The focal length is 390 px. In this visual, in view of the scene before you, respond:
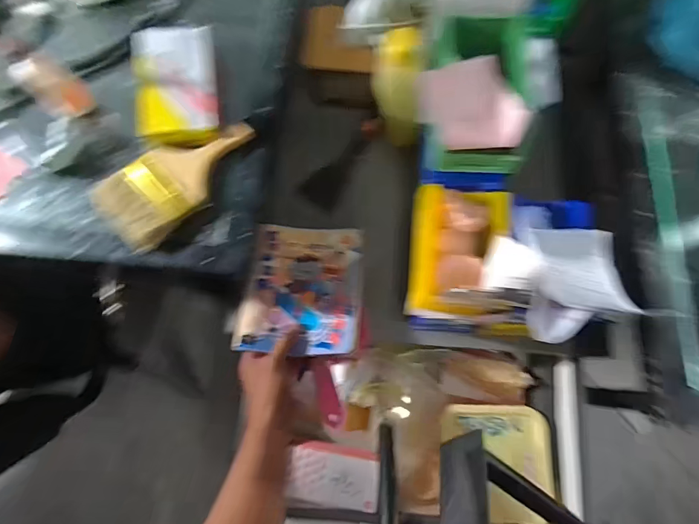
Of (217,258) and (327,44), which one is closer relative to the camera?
(217,258)

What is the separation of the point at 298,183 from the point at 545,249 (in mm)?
446

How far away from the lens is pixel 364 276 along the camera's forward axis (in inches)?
23.61

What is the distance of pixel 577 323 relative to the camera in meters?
0.33

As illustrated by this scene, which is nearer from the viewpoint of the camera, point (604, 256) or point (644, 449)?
point (604, 256)

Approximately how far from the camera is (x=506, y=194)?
48.8 centimetres

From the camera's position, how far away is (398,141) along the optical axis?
659mm

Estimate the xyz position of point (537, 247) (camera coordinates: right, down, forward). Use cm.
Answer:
(23.0, -1.7, 46.4)

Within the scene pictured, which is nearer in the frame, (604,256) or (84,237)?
(604,256)

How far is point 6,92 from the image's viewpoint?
0.50 meters

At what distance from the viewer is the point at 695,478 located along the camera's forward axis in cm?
104.7

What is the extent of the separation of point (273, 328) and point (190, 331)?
0.67 meters

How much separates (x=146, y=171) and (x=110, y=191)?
0.146ft

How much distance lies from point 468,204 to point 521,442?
0.40m

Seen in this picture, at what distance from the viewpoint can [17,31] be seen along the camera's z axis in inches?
21.27

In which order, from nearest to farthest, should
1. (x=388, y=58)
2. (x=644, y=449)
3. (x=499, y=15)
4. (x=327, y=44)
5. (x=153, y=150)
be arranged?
(x=499, y=15), (x=153, y=150), (x=388, y=58), (x=327, y=44), (x=644, y=449)

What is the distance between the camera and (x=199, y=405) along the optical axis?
4.068 feet

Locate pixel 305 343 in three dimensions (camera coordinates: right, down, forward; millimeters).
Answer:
(-59, 112, 549)

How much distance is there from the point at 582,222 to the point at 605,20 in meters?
0.37

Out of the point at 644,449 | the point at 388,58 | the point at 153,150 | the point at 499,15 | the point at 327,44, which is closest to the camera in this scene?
the point at 499,15

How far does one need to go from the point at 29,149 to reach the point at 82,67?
0.12 meters

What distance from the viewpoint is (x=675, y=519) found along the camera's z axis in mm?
1003

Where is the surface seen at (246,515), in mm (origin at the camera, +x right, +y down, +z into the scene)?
(-94, 234, 371)
